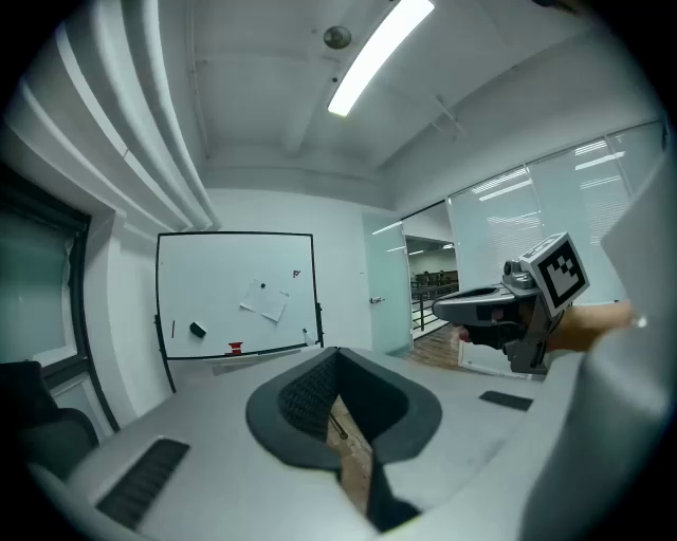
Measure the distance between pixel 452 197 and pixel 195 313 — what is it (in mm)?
3043

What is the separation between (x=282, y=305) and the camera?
1.137m

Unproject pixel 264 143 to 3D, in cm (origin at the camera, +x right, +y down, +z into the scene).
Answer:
(-106.3, -189.0, 185.9)

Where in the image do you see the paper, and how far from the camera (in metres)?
[264,300], 1.082 metres

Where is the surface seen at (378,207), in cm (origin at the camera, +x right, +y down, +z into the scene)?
(71.1, -110.8, 262.3)

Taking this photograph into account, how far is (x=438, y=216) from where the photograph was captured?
2.355 meters

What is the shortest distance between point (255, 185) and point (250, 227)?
63.5 centimetres

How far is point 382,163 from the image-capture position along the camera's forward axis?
264.8cm

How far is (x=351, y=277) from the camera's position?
7.127ft

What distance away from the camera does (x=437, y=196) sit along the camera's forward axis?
79.11 inches

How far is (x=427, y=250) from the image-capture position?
3035 millimetres

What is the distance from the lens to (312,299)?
124.9cm

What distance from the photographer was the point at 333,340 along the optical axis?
1955mm

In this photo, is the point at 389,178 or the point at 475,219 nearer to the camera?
the point at 475,219

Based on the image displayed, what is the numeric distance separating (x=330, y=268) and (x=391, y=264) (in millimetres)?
1094

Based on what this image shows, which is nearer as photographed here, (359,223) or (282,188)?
(282,188)

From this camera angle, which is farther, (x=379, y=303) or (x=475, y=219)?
(x=379, y=303)

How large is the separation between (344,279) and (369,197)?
5.124 ft
